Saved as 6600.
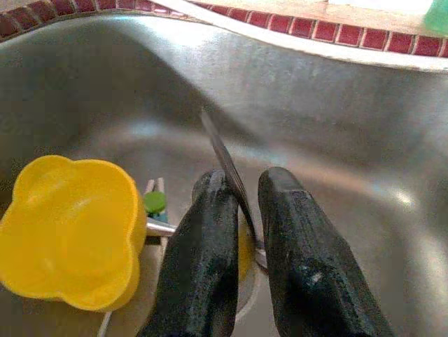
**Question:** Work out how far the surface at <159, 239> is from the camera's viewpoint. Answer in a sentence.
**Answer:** Measured from the camera, the surface at <159, 239> is 263 millimeters away.

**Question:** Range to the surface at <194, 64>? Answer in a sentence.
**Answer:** The depth of the surface at <194, 64> is 273 millimeters.

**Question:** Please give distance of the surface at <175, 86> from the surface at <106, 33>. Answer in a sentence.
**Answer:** Between the surface at <175, 86> and the surface at <106, 33>, the distance is 82 millimeters.

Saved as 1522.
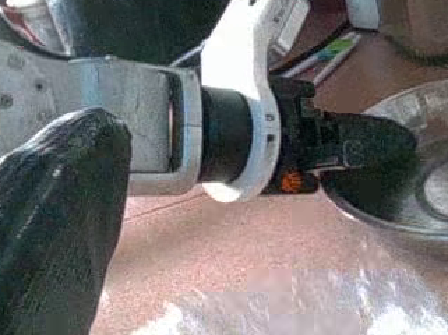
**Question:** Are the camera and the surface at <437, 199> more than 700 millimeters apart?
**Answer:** no

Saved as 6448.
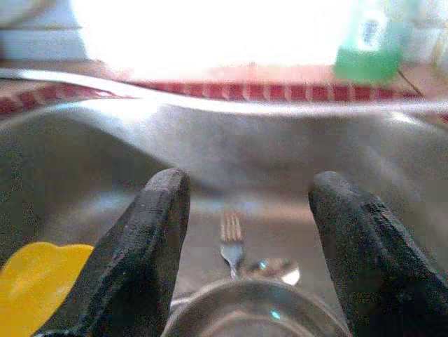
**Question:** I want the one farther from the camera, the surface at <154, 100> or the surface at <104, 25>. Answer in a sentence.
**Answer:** Comparing the surface at <154, 100> with the surface at <104, 25>, the object at greater depth is the surface at <104, 25>.

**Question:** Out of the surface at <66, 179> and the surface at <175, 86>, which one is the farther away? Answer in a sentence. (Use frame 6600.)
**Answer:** Given the surface at <66, 179> and the surface at <175, 86>, the farther one from the lens is the surface at <175, 86>.

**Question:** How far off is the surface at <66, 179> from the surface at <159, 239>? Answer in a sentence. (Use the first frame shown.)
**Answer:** The surface at <66, 179> lies at a distance from the surface at <159, 239> of about 98 millimeters.

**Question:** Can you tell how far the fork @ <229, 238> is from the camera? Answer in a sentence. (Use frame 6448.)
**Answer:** Looking through the camera, the fork @ <229, 238> is about 312 millimeters away.

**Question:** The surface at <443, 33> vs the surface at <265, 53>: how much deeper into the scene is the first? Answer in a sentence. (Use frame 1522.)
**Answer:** Measured from the camera, the surface at <443, 33> sits behind the surface at <265, 53> by 147 millimeters.

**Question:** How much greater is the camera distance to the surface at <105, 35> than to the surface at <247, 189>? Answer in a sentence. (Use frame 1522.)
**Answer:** From the viewpoint, the surface at <105, 35> is farther than the surface at <247, 189> by approximately 195 millimeters.

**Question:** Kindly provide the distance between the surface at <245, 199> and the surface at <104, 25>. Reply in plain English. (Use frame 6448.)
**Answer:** Straight-line distance, the surface at <245, 199> to the surface at <104, 25>: 257 millimeters.

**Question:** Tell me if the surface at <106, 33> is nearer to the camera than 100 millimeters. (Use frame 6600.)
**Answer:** no

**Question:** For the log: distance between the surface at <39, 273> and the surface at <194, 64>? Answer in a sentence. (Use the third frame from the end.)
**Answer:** Measured point to point, the surface at <39, 273> and the surface at <194, 64> are 218 millimeters apart.

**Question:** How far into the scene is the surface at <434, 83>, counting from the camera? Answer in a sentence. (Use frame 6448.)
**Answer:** Looking through the camera, the surface at <434, 83> is about 263 millimeters away.

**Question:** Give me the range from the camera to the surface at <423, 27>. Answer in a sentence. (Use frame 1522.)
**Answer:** The surface at <423, 27> sits 427 millimeters from the camera.

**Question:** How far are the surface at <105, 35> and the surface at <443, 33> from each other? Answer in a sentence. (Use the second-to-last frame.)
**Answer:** The actual distance between the surface at <105, 35> and the surface at <443, 33> is close to 273 millimeters.

